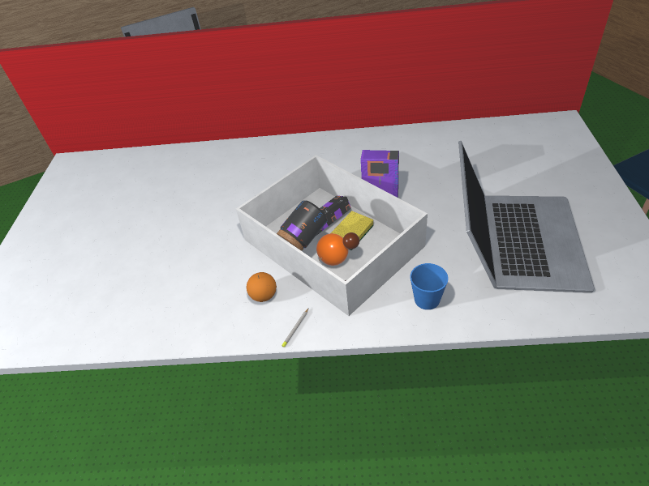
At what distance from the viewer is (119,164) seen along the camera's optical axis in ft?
5.702

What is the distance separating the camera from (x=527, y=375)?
2.021 meters

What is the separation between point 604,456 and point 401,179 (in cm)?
123.9

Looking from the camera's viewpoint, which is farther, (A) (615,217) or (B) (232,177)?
(B) (232,177)

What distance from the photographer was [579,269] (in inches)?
48.28

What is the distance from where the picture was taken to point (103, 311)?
1.290m

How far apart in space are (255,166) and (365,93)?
434mm

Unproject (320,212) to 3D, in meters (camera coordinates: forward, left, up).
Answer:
(1.241, 0.011, 0.075)

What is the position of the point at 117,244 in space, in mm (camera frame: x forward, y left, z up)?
(1460, 601, -4)

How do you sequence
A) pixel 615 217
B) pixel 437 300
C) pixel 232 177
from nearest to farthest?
pixel 437 300 → pixel 615 217 → pixel 232 177

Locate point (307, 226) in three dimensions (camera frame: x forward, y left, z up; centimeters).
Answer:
(123.1, 4.1, 4.1)

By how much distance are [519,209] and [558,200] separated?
116 millimetres

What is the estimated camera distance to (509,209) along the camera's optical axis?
4.564ft

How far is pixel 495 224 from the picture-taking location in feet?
4.451

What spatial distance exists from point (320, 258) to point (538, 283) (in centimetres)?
53.6

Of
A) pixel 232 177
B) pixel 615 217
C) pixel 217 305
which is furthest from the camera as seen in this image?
pixel 232 177

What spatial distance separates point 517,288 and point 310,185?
0.653 metres

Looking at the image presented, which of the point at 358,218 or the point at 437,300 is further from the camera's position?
the point at 358,218

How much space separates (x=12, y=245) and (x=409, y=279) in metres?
1.170

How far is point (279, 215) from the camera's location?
147.1 centimetres

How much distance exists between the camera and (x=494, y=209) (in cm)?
139.6

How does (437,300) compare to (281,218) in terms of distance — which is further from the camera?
(281,218)

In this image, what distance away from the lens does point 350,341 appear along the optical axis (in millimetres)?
1159
